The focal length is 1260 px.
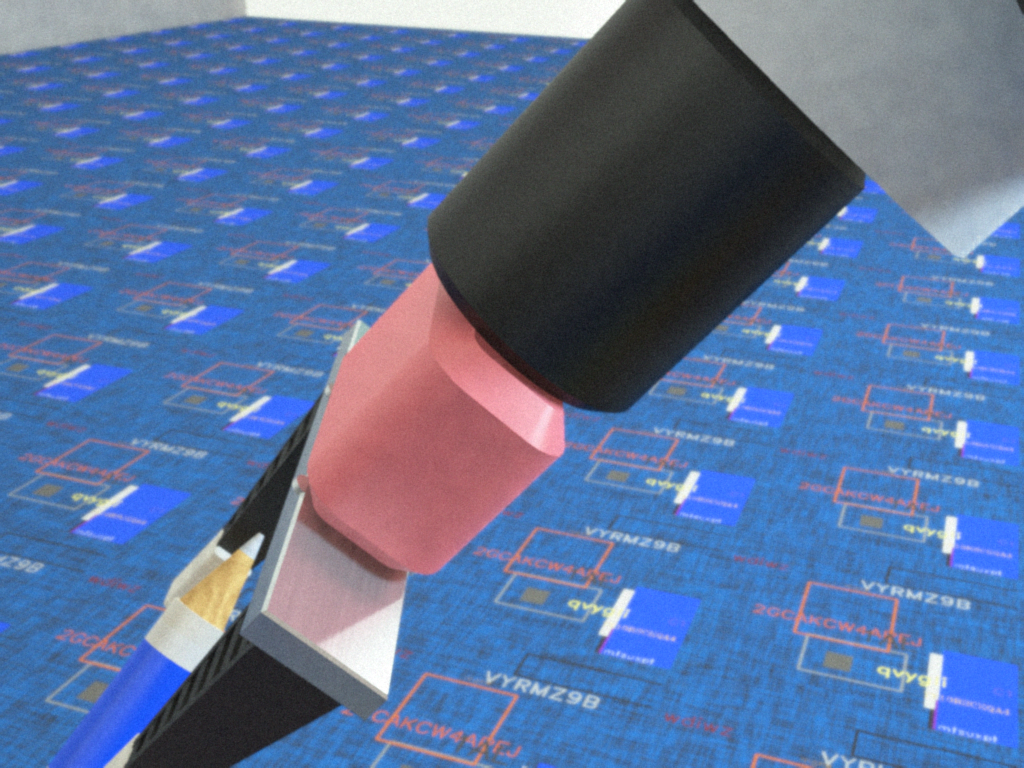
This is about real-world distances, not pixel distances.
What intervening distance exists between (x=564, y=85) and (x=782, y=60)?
0.043 metres

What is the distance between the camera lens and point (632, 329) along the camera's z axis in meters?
0.186

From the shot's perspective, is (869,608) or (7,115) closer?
(869,608)

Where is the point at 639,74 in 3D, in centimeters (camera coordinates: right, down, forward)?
(1.8, -4.3, 17.6)

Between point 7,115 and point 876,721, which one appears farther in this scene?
point 7,115

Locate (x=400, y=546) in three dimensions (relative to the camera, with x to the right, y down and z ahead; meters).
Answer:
(-0.017, 0.025, 0.196)

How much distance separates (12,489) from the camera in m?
1.128

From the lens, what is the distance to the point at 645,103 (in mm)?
175

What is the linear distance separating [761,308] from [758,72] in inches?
59.87

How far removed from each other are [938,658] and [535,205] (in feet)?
2.697

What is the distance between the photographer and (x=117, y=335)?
1.508 metres

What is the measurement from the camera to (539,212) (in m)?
0.182

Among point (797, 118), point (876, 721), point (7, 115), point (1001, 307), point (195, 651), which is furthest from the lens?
point (7, 115)

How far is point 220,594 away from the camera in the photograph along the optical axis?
254 millimetres

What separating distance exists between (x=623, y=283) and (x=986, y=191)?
1.97 inches

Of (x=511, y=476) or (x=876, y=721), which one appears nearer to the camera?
(x=511, y=476)

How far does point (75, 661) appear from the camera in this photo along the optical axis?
2.902ft

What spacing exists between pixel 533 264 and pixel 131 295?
5.102ft

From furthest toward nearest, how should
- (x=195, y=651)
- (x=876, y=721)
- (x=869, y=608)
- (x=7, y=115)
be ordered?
(x=7, y=115), (x=869, y=608), (x=876, y=721), (x=195, y=651)

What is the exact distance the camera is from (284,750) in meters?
0.800

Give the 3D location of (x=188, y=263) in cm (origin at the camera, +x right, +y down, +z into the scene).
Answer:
(-46.0, -17.1, 179.3)

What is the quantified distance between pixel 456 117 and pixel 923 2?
2864 mm

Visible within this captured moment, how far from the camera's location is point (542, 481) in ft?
3.829
